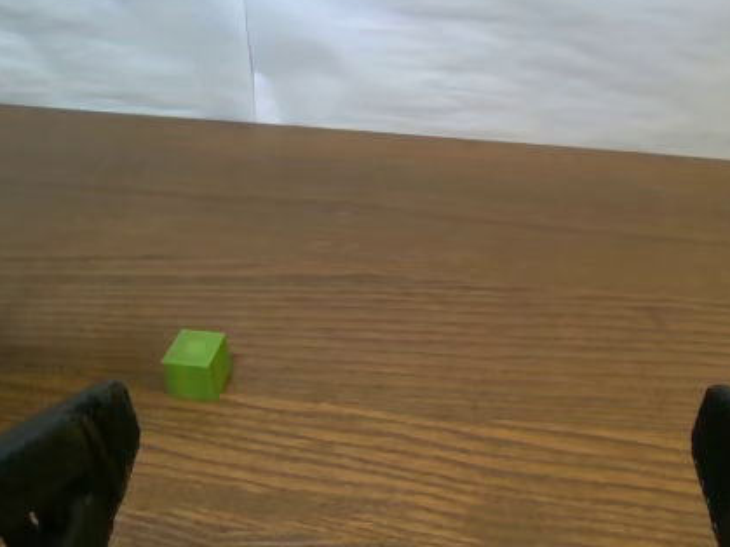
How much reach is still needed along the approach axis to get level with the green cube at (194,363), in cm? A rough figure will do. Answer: 16 cm
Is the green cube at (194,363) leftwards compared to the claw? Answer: Yep
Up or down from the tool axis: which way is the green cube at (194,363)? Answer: Down
